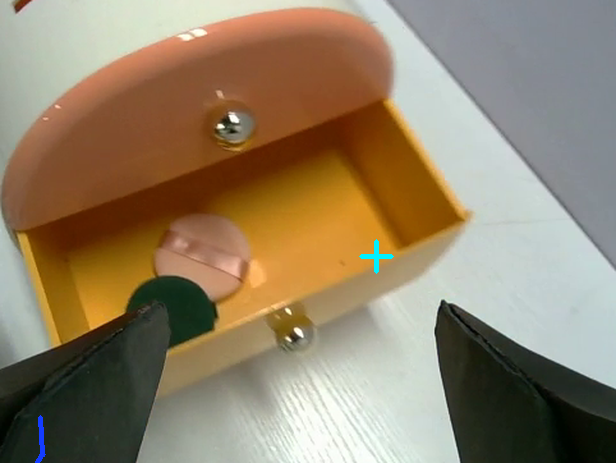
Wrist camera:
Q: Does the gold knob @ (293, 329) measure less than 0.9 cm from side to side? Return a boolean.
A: false
